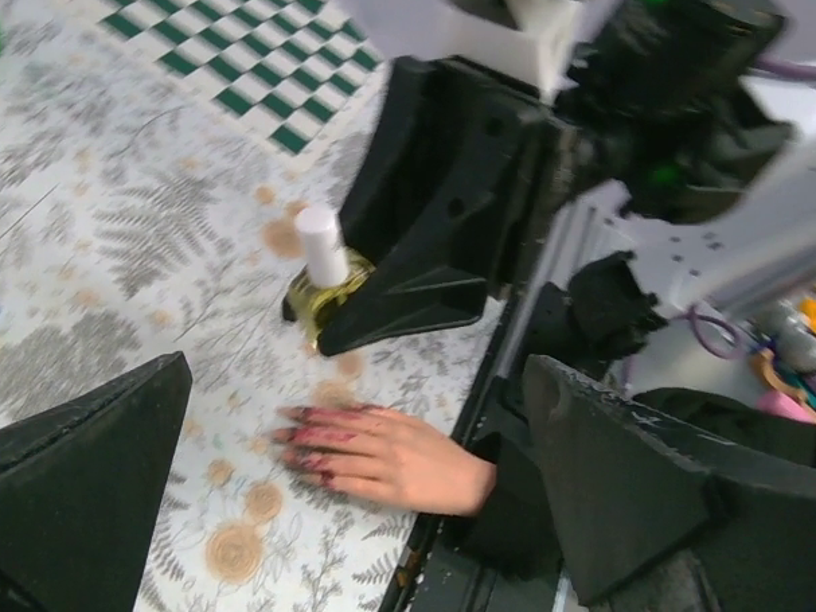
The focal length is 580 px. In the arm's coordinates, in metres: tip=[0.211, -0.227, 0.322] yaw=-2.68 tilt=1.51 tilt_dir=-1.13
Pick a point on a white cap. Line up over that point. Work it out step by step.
White cap: pixel (319, 225)
Where the gripper would land: (166, 578)
Offset right in the image ≈ -0.003 m
Offset up in the image ≈ 0.070 m
Image right, in the arm's axes = (cos(yaw), sin(yaw)) = (cos(-2.68), sin(-2.68)) = (-0.895, -0.445)
Image up, in the arm's axes = (-sin(yaw), cos(yaw)) = (0.445, -0.895)
Move = offset right * image right + offset up * image up = -0.003 * (-0.895, -0.445) + 0.070 * (0.445, -0.895) = (0.034, -0.061) m
Target = tip + move = (0.211, -0.227) + (0.034, -0.061) = (0.245, -0.288) m
Length of the move = sqrt(0.034^2 + (-0.061)^2) = 0.070 m
Lined up already (within 0.02 m)? 0.070 >= 0.02, so no
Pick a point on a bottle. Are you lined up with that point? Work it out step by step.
Bottle: pixel (338, 269)
Where the gripper would land: (166, 578)
Offset right in the image ≈ 0.011 m
Offset up in the image ≈ 0.066 m
Image right, in the arm's axes = (cos(yaw), sin(yaw)) = (cos(-2.68), sin(-2.68)) = (-0.895, -0.445)
Image up, in the arm's axes = (-sin(yaw), cos(yaw)) = (0.445, -0.895)
Move = offset right * image right + offset up * image up = 0.011 * (-0.895, -0.445) + 0.066 * (0.445, -0.895) = (0.020, -0.064) m
Target = tip + move = (0.211, -0.227) + (0.020, -0.064) = (0.231, -0.291) m
Length of the move = sqrt(0.020^2 + (-0.064)^2) = 0.067 m
Lined up (within 0.02 m)? 0.067 >= 0.02, so no
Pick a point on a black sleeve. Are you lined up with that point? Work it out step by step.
Black sleeve: pixel (508, 538)
Where the gripper would land: (166, 578)
Offset right in the image ≈ 0.249 m
Offset up in the image ≈ 0.040 m
Image right, in the arm's axes = (cos(yaw), sin(yaw)) = (cos(-2.68), sin(-2.68)) = (-0.895, -0.445)
Image up, in the arm's axes = (-sin(yaw), cos(yaw)) = (0.445, -0.895)
Move = offset right * image right + offset up * image up = 0.249 * (-0.895, -0.445) + 0.040 * (0.445, -0.895) = (-0.205, -0.147) m
Target = tip + move = (0.211, -0.227) + (-0.205, -0.147) = (0.006, -0.374) m
Length of the move = sqrt((-0.205)^2 + (-0.147)^2) = 0.252 m
Lined up (within 0.02 m)? 0.252 >= 0.02, so no
